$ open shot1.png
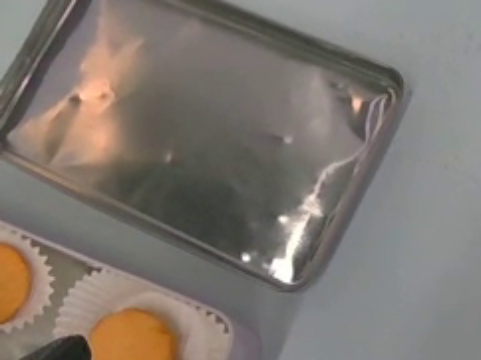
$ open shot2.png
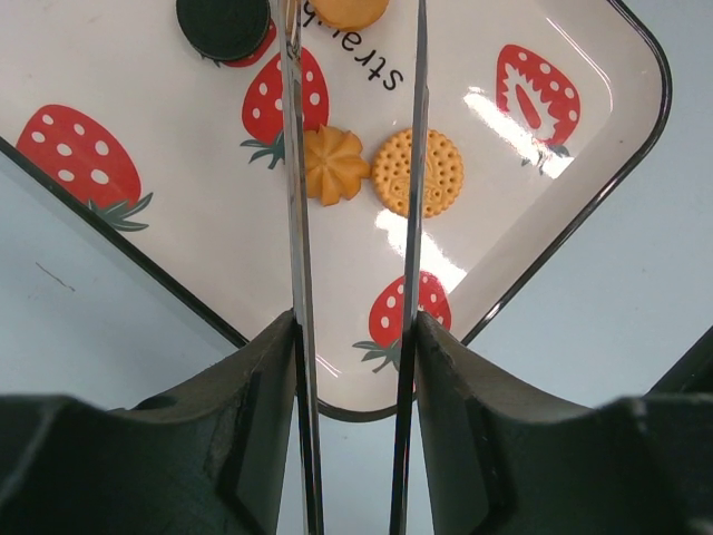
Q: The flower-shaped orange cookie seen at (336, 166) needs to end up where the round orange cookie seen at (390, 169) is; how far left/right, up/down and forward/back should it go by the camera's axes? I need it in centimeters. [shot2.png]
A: right: 2.9 cm; down: 0.1 cm; forward: 0.3 cm
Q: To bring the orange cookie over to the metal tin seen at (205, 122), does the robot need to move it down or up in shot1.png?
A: up
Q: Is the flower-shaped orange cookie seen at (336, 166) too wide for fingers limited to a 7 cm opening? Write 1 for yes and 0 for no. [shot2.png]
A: 0
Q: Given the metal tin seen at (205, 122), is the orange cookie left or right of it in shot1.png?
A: left
